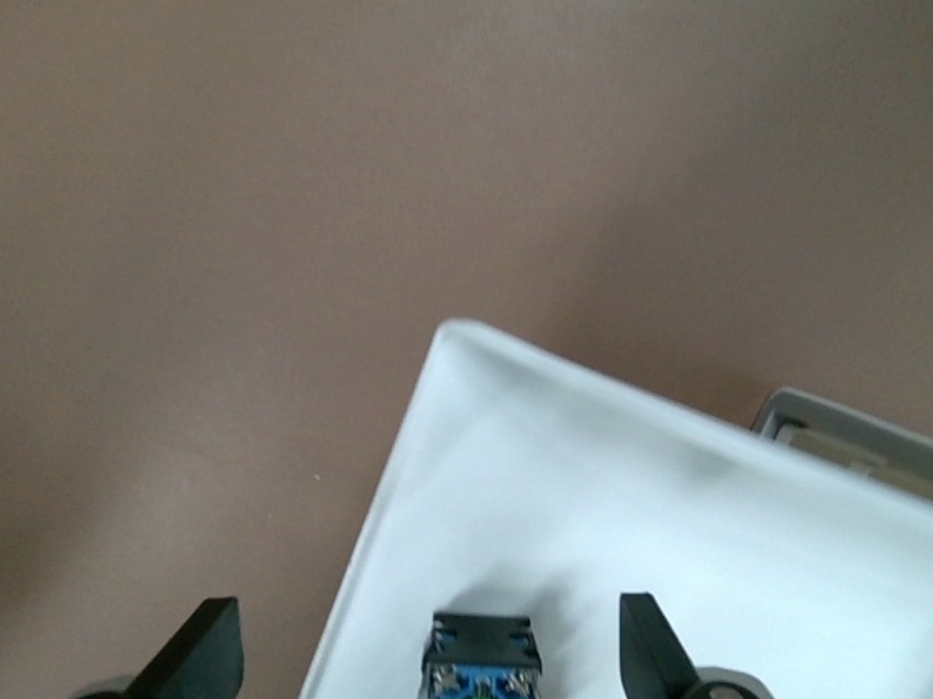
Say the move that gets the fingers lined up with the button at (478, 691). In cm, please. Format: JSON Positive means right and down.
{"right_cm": 1.3, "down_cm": 3.7}
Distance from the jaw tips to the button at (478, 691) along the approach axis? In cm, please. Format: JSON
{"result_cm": 2.1}
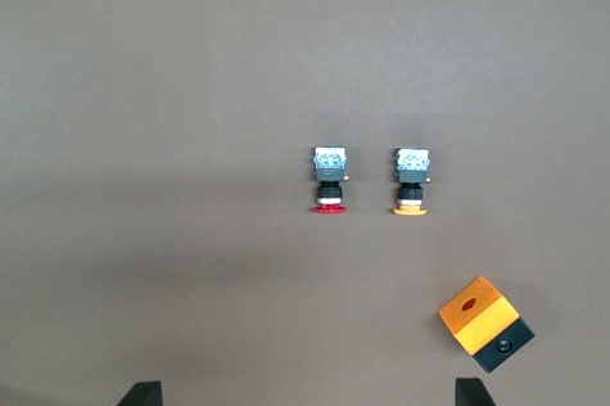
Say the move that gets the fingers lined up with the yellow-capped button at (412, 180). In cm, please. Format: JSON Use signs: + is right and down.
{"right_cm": 9.6, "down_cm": -4.3}
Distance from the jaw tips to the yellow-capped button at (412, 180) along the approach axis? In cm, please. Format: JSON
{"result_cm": 41.2}
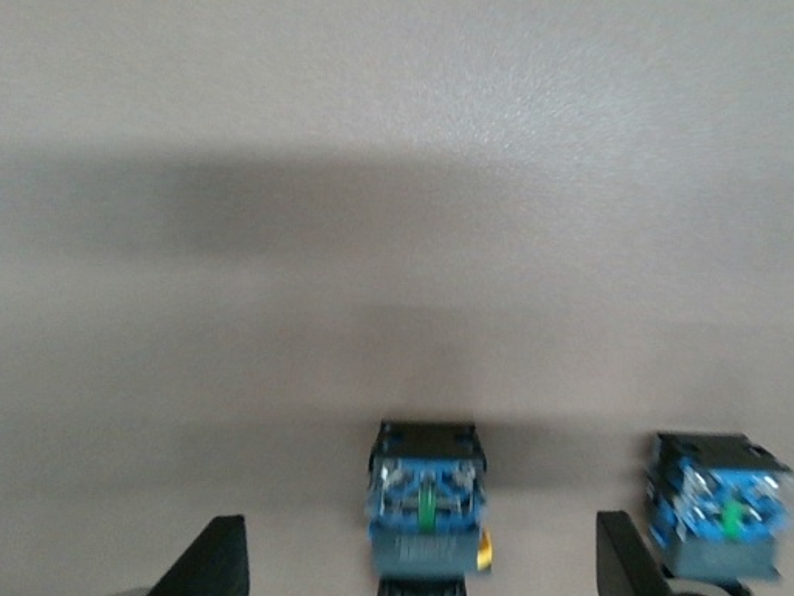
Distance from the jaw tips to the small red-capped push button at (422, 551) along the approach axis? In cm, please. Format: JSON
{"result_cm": 1.2}
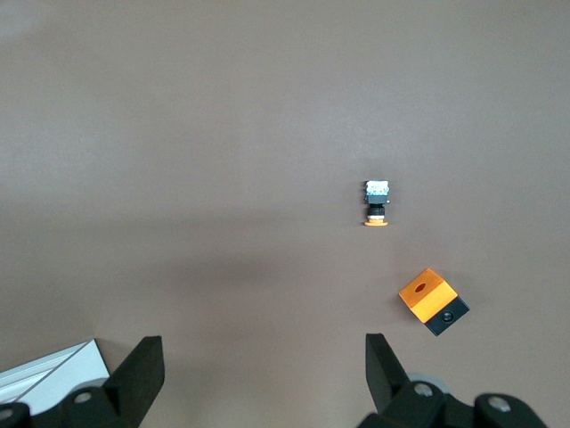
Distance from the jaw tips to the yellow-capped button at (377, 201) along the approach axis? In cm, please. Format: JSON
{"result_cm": 41.7}
